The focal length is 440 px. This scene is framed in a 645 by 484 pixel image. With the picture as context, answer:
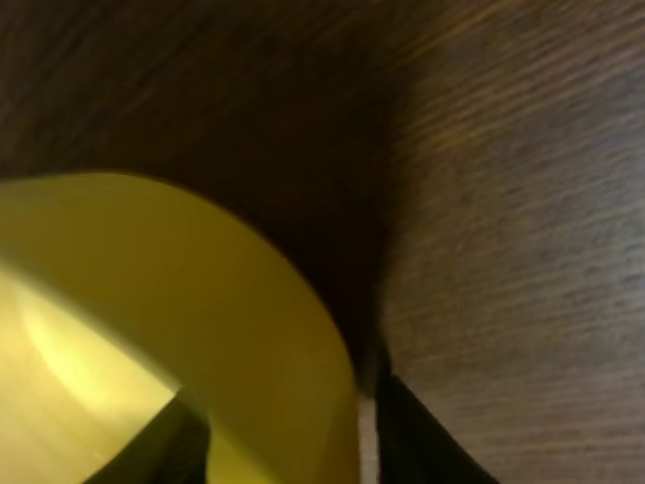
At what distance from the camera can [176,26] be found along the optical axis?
7.5 centimetres

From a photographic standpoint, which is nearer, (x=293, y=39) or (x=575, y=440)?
(x=293, y=39)

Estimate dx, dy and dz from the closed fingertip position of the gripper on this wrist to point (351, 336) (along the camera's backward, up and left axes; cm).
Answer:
(-0.4, 1.3, -1.5)

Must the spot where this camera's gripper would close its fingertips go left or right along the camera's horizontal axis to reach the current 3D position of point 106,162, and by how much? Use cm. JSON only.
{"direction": "left", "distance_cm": 3.9}

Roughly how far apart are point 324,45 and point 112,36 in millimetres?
42

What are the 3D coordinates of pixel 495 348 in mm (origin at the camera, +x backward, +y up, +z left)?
(-89, -21, -34)

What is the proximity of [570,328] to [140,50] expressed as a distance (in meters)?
0.095

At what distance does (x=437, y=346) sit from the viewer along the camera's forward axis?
0.093 meters

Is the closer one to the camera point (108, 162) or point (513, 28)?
point (513, 28)

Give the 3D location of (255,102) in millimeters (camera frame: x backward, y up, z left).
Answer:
(-78, 25, 12)

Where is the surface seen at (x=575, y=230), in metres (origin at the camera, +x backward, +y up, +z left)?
(-0.074, 0.002, -0.041)

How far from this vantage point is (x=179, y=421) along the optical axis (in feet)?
0.227

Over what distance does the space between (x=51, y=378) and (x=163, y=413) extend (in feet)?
0.256

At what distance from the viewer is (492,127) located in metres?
0.070

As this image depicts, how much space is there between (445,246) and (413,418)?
30 mm

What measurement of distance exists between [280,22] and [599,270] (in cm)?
6.7

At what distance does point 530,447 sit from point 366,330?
0.044m

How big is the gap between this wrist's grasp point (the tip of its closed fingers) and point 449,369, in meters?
0.036

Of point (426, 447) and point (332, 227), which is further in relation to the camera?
point (332, 227)

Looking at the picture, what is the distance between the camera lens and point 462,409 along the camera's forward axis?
0.324ft

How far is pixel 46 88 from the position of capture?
0.291ft

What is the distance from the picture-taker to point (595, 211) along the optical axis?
7.2cm

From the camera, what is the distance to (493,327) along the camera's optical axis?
87mm

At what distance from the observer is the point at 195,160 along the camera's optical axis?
8.7cm
